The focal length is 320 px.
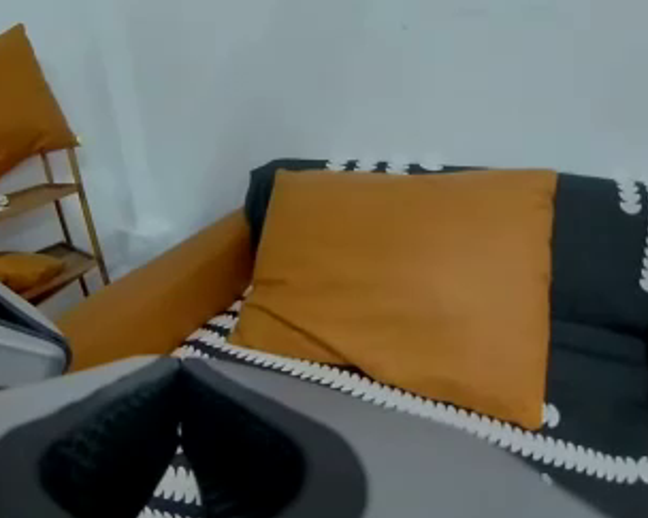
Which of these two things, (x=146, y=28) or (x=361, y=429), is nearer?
(x=361, y=429)

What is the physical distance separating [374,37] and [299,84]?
0.196 metres

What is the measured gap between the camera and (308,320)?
1.839ft

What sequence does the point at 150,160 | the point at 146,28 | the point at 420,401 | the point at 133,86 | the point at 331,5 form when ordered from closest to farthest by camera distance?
1. the point at 420,401
2. the point at 331,5
3. the point at 146,28
4. the point at 133,86
5. the point at 150,160

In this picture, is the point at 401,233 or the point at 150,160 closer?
the point at 401,233

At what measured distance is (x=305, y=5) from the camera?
23.52 inches

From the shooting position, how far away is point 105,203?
960 mm

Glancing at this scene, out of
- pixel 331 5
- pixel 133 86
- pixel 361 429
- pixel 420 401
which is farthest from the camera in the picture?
pixel 133 86

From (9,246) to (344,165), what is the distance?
1000mm

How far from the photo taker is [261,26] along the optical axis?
643 mm

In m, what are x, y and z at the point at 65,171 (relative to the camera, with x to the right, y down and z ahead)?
(-0.787, -0.256, 0.754)

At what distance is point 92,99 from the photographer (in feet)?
2.624

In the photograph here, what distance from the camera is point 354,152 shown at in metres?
0.744

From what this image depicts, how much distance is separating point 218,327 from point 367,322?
31.1cm

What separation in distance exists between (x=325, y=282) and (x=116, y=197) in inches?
35.21

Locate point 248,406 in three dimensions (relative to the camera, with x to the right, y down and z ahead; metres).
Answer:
(-0.018, 0.039, 0.084)

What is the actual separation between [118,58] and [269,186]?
26.99 inches

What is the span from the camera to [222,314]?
72.1 centimetres

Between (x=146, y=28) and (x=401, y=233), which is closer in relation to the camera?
(x=401, y=233)

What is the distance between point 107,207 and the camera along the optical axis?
3.196ft

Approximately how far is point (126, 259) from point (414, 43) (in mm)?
1173

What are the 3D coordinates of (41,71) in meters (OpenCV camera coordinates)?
(-0.773, -0.537, 0.574)

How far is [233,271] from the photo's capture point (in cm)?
74.0
